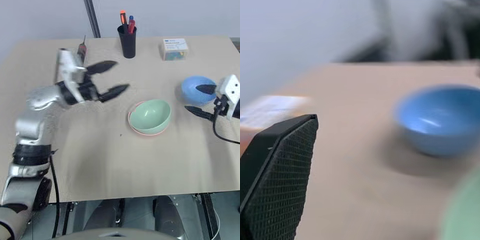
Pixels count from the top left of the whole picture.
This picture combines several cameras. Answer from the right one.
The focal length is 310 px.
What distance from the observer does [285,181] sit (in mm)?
76

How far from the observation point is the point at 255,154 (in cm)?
7.3

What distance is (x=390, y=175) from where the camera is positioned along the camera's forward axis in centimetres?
38.9

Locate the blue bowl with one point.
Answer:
(444, 118)

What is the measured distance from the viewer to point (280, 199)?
73 millimetres

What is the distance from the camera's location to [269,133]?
0.08 meters

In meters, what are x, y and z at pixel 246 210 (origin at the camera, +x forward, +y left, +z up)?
(0.060, 0.021, -0.017)

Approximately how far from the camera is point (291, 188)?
80 mm

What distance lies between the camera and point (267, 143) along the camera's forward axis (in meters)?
0.08

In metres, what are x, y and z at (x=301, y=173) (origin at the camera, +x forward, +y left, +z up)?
(0.089, 0.016, -0.015)

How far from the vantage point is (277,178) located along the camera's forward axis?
7.2cm
